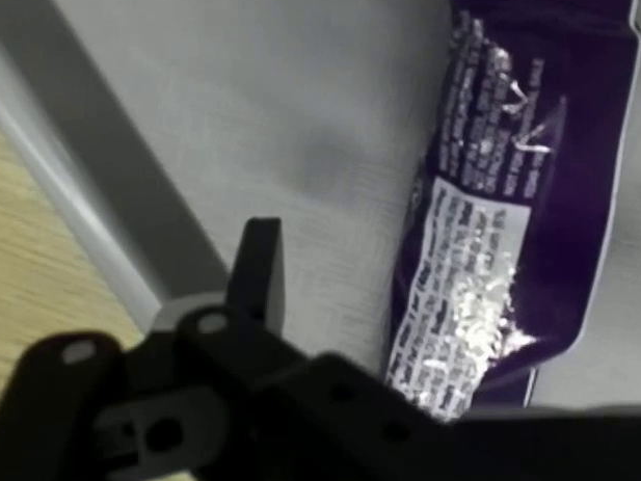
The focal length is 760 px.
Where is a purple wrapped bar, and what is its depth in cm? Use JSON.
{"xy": [545, 106], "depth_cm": 14.7}
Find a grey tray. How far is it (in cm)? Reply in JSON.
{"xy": [255, 1], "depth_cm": 16.8}
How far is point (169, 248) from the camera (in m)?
0.182
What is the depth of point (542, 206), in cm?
15.4
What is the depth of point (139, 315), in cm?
18.1
